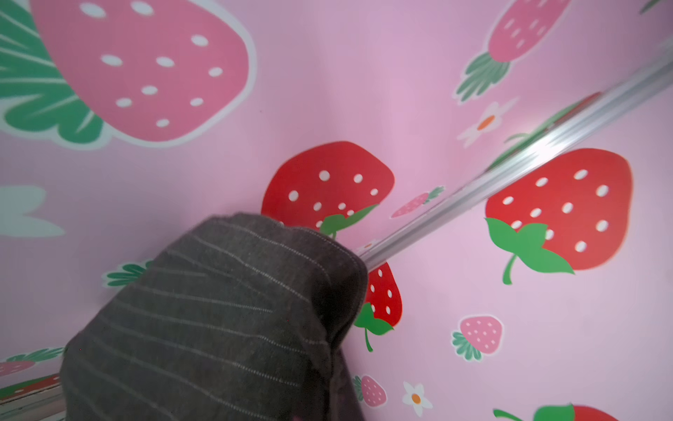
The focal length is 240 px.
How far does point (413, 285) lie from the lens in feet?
1.68

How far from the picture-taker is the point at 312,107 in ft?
0.46

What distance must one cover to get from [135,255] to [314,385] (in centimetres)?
18.9

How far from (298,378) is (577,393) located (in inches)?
19.13

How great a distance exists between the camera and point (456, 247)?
1.511ft

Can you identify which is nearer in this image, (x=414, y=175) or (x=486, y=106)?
(x=486, y=106)

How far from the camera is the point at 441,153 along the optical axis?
0.27m

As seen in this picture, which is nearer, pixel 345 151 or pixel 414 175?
pixel 345 151

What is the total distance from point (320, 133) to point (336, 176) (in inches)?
2.29

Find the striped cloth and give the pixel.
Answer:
(218, 309)

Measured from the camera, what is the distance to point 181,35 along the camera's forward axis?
0.290ft

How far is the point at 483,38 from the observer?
152 millimetres

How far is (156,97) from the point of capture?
0.335 ft

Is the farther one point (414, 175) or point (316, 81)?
point (414, 175)

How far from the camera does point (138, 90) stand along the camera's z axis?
0.10m

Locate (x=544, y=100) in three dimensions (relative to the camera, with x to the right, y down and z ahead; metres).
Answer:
(0.245, -0.127, 0.264)

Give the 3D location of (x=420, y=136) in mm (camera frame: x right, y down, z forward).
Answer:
(88, -74, 220)

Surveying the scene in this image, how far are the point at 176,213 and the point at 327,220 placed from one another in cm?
16.4
